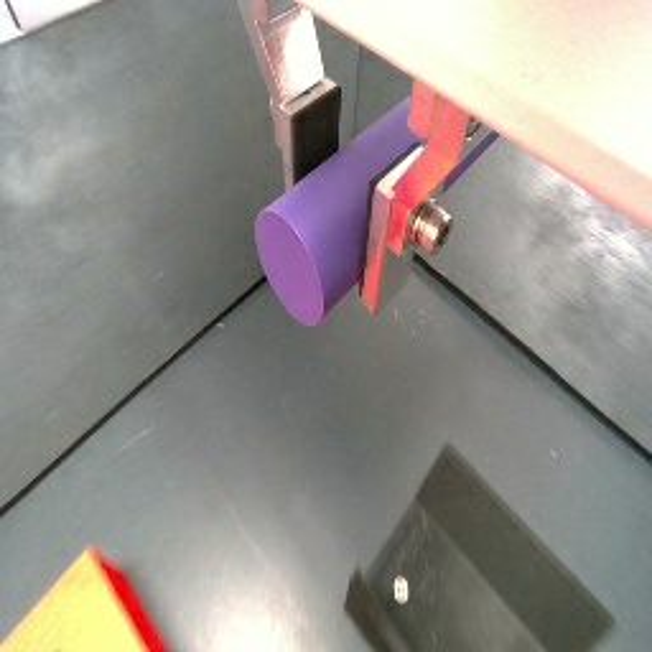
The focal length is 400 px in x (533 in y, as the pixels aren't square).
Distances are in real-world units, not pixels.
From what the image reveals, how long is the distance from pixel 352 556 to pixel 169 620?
0.128 metres

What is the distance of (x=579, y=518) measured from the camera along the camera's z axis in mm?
293

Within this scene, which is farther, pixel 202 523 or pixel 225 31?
pixel 225 31

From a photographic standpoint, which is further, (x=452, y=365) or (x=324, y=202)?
(x=452, y=365)

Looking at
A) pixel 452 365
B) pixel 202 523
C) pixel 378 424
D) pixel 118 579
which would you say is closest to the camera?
pixel 118 579

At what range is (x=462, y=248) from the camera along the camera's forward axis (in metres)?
0.377

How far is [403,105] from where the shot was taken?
0.571ft

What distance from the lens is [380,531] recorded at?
0.953 feet

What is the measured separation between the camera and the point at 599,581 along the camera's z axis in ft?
0.900

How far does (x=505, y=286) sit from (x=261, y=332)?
0.735 feet

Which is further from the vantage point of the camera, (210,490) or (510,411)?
(510,411)

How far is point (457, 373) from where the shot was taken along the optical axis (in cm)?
34.9

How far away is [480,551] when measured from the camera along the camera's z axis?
0.269 metres

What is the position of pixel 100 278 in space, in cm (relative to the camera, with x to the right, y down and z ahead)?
(-17.4, -3.0, 31.7)

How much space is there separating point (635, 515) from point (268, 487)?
274 mm

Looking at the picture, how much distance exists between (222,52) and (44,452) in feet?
0.955

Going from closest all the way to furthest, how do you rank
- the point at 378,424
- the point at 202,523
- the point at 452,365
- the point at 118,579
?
the point at 118,579, the point at 202,523, the point at 378,424, the point at 452,365

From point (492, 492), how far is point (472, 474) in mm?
15

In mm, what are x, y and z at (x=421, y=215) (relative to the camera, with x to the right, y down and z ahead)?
(32, -27, 124)

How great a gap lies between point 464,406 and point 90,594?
11.18 inches

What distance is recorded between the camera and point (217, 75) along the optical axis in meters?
0.355

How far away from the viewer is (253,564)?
28.1cm

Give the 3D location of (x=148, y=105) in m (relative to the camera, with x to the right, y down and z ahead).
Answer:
(-0.140, -0.139, 0.328)
